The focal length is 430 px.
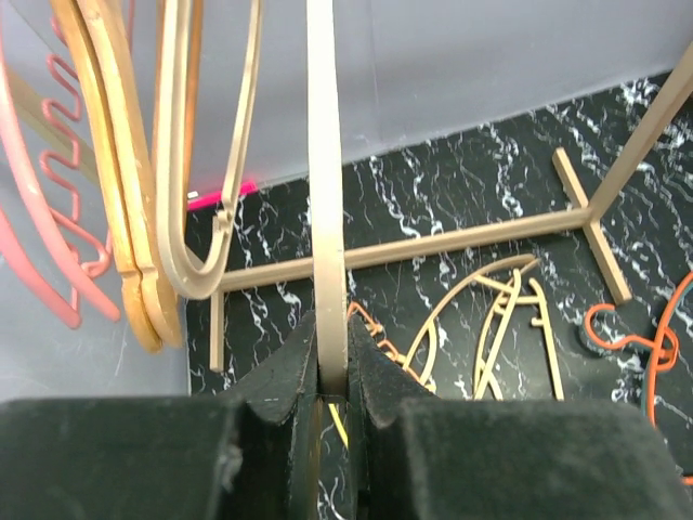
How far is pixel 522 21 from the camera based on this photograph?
24.87 inches

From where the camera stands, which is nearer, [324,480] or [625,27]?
[324,480]

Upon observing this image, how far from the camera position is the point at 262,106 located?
0.671 meters

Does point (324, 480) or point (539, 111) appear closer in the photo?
point (324, 480)

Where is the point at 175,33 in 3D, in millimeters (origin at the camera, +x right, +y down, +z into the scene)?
(-88, -124, 228)

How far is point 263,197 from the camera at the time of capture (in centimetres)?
78.0

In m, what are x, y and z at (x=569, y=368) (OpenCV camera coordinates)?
(0.310, 0.143, 0.567)

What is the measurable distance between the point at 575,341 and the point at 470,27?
477 mm

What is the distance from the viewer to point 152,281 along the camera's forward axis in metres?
0.257

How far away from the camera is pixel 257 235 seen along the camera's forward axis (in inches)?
29.35

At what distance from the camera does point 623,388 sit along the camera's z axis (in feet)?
1.789

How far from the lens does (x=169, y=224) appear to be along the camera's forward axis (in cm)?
21.5

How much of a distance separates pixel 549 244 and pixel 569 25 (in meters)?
0.342

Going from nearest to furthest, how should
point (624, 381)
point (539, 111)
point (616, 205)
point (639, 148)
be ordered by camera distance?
1. point (639, 148)
2. point (624, 381)
3. point (616, 205)
4. point (539, 111)

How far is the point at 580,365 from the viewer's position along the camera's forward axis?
0.566m

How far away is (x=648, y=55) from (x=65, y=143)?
898mm

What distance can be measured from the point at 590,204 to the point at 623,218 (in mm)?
83
